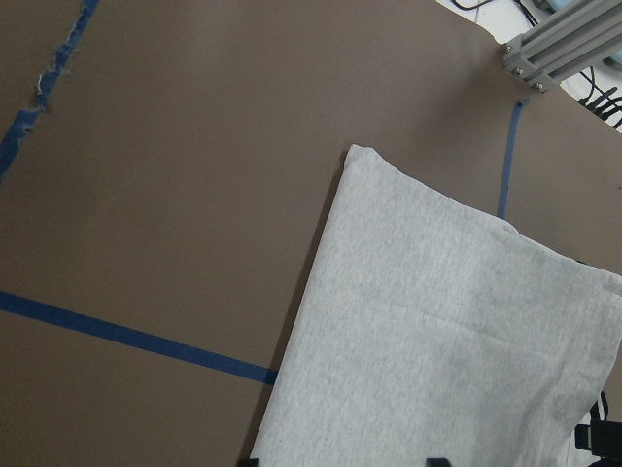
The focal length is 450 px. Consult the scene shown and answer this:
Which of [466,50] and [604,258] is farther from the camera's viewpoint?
[604,258]

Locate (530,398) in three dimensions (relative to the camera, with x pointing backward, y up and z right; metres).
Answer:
(-0.419, -0.151, 0.203)

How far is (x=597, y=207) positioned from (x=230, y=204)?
1.432 feet

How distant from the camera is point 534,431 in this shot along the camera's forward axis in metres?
0.413

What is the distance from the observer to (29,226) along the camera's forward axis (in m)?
0.273

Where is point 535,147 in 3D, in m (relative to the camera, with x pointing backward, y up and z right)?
(-0.494, 0.097, 0.245)

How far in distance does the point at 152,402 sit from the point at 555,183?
457 mm

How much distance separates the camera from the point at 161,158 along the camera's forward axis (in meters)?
0.315

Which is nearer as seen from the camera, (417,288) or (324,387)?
(324,387)

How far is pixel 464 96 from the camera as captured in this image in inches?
18.11

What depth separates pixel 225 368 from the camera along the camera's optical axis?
307mm

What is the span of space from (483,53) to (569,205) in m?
0.192

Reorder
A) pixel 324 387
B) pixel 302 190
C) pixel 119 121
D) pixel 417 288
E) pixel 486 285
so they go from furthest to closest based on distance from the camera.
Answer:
pixel 486 285 → pixel 417 288 → pixel 302 190 → pixel 324 387 → pixel 119 121

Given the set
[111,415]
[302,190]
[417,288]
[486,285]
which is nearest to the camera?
[111,415]

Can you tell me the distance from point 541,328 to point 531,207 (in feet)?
0.406

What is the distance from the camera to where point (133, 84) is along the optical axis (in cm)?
31.6

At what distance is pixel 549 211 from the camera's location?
484mm

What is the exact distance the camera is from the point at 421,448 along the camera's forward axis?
1.180ft

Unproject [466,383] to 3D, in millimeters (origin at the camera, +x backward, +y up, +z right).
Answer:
(-391, -128, 135)

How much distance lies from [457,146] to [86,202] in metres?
0.332

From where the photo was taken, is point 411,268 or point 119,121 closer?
point 119,121

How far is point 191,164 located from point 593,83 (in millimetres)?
632

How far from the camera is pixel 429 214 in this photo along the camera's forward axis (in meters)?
0.410
